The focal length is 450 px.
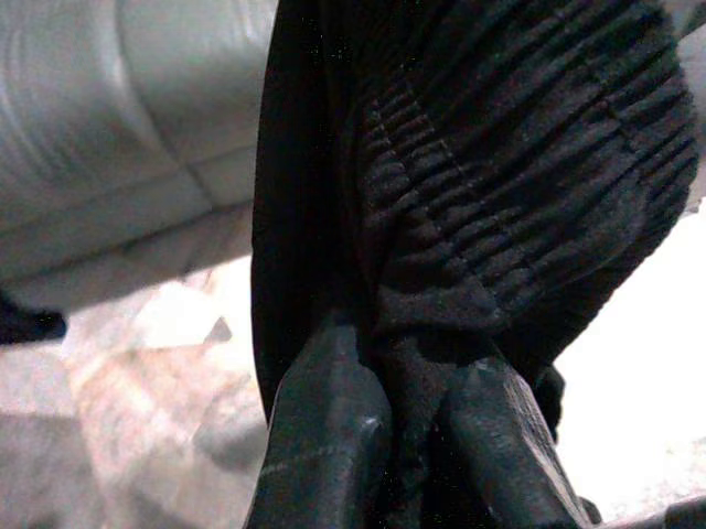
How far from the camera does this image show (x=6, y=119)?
0.549 m

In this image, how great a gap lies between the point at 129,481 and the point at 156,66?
2.148 ft

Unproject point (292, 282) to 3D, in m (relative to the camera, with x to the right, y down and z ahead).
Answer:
(-0.015, 0.005, 0.107)

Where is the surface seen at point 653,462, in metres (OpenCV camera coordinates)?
(0.458, 0.312, 0.683)

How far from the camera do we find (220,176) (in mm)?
777

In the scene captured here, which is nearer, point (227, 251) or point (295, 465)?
point (295, 465)

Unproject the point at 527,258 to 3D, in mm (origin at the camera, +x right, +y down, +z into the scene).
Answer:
(24, 0, 62)

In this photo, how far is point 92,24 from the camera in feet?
1.941

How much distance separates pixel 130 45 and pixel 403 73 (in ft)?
2.095

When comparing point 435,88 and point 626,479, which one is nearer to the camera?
point 435,88

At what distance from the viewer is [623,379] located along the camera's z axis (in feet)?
2.410

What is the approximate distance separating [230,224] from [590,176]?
0.904m

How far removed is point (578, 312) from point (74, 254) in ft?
3.026

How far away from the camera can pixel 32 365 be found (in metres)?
0.832

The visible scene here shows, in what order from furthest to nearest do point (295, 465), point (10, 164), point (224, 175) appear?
1. point (224, 175)
2. point (10, 164)
3. point (295, 465)

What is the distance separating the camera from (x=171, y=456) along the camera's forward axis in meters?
0.751

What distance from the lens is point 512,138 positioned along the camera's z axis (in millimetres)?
62

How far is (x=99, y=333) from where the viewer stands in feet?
2.760

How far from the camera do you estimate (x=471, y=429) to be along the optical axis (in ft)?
0.182

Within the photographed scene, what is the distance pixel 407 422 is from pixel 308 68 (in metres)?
0.070

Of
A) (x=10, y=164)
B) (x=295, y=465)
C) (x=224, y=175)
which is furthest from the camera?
(x=224, y=175)

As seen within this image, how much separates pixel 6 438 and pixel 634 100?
1054mm

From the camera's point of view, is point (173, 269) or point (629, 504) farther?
point (173, 269)
